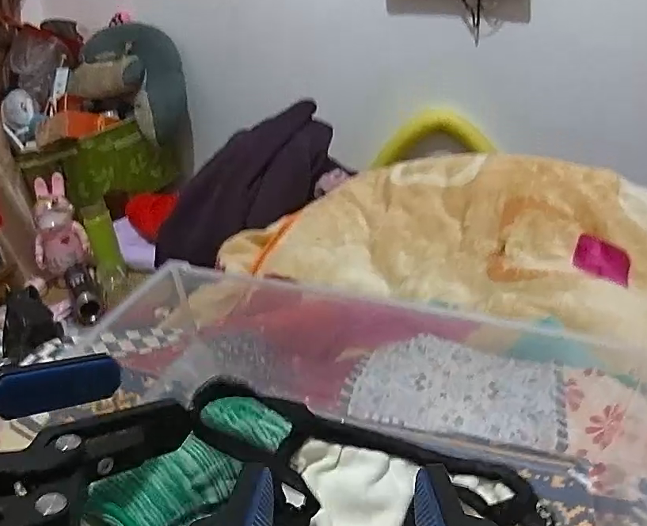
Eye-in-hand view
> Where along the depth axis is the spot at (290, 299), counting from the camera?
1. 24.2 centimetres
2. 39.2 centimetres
1
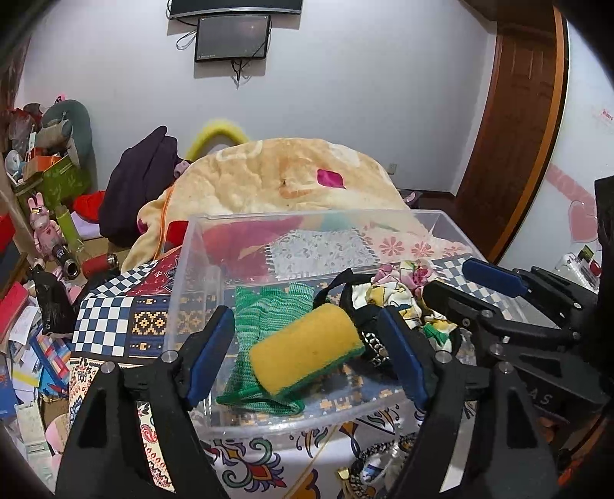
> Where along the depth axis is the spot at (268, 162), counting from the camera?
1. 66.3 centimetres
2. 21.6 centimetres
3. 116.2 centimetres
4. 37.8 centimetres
1
